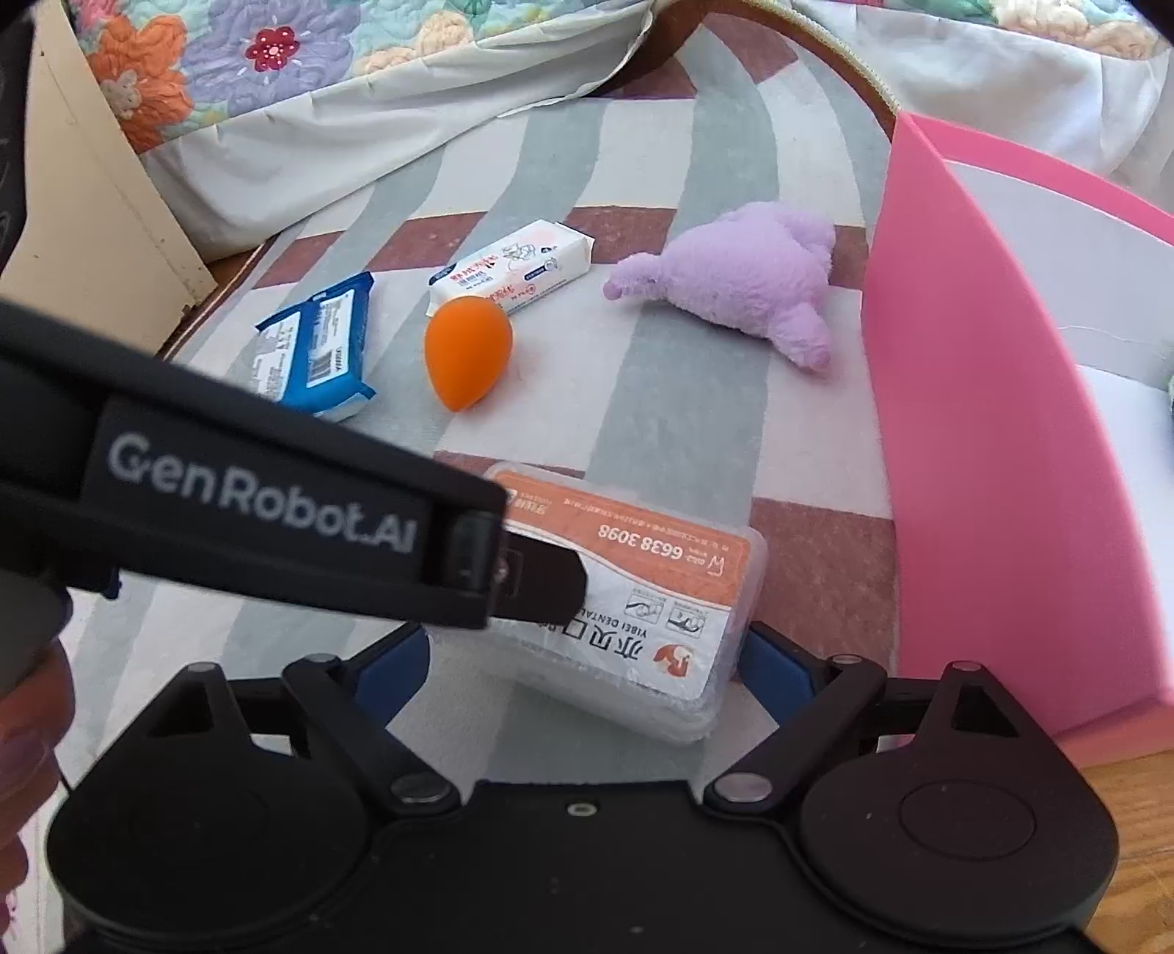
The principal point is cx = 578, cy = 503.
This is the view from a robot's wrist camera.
In centimeters, what is the displacement from the camera's optical center to the orange ball? Use the axes x right, y down, z forward. (-4.6, -7.3, 21.8)
Using the camera axes x right, y down, z forward, what are the x, y, z coordinates of the purple plush toy in centimeters? (7.3, -10.0, 20.7)
